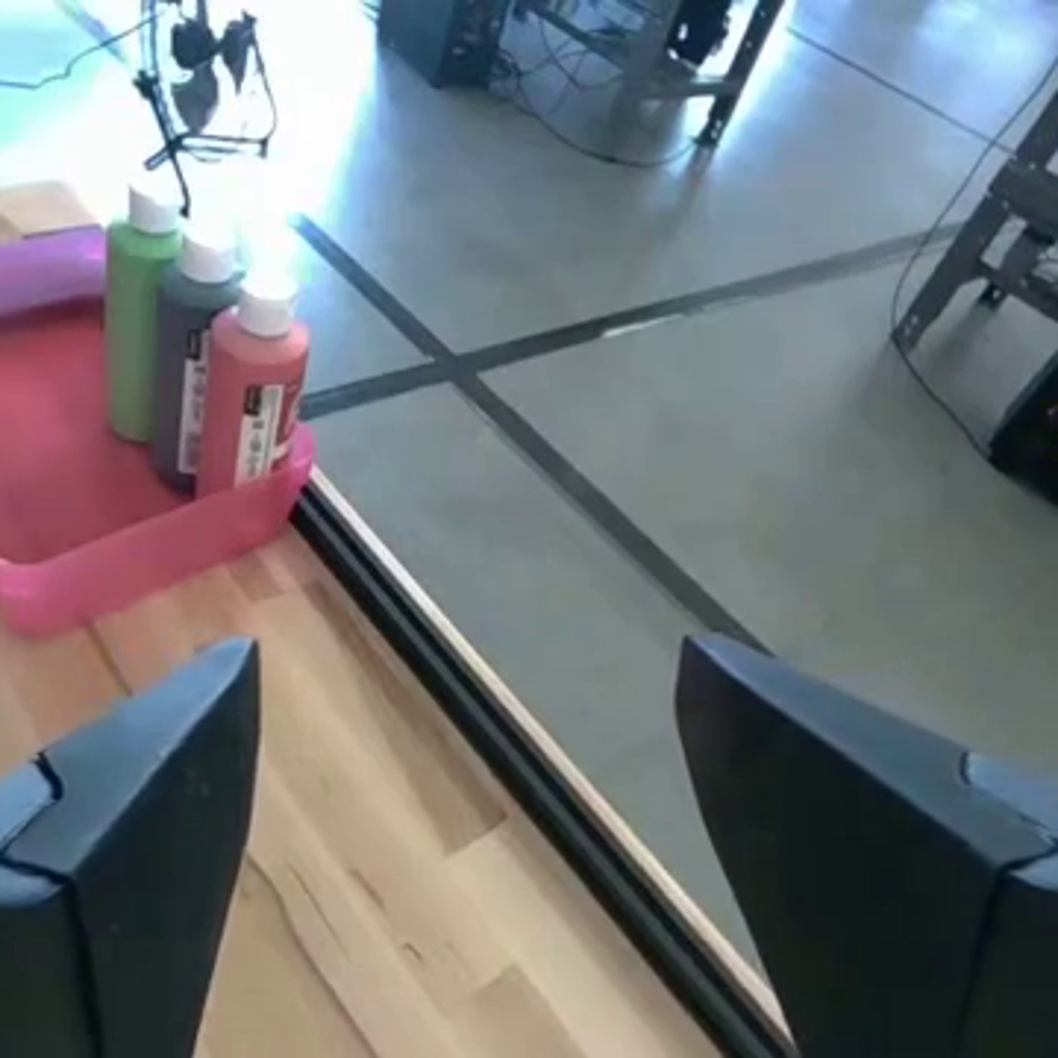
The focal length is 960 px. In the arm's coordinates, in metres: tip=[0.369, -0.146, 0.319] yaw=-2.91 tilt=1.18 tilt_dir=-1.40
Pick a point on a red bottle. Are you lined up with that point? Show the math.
Red bottle: pixel (260, 339)
Where the gripper would land if lowered vertically: below the image
Error right in the image ~ -0.052 m
Error up in the image ~ 0.333 m
Image right, in the arm's axes = (cos(yaw), sin(yaw)) = (cos(-2.91), sin(-2.91)) = (-0.973, -0.230)
Image up, in the arm's axes = (-sin(yaw), cos(yaw)) = (0.230, -0.973)
Move = error right * image right + error up * image up = -0.052 * (-0.973, -0.230) + 0.333 * (0.230, -0.973) = (0.127, -0.312) m
New position = tip + move = (0.369, -0.146) + (0.127, -0.312) = (0.496, -0.458) m
Distance to move = sqrt(0.127**2 + (-0.312)**2) = 0.337 m
Lined up (within 0.02 m)? 0.337 >= 0.02, so no
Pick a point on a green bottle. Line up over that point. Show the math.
Green bottle: pixel (148, 236)
Where the gripper would land if lowered vertically: below the image
Error right in the image ~ -0.117 m
Error up in the image ~ 0.389 m
Image right, in the arm's axes = (cos(yaw), sin(yaw)) = (cos(-2.91), sin(-2.91)) = (-0.973, -0.230)
Image up, in the arm's axes = (-sin(yaw), cos(yaw)) = (0.230, -0.973)
Move = error right * image right + error up * image up = -0.117 * (-0.973, -0.230) + 0.389 * (0.230, -0.973) = (0.203, -0.352) m
New position = tip + move = (0.369, -0.146) + (0.203, -0.352) = (0.572, -0.498) m
Distance to move = sqrt(0.203**2 + (-0.352)**2) = 0.406 m
Already lined up (within 0.02 m)? 0.406 >= 0.02, so no
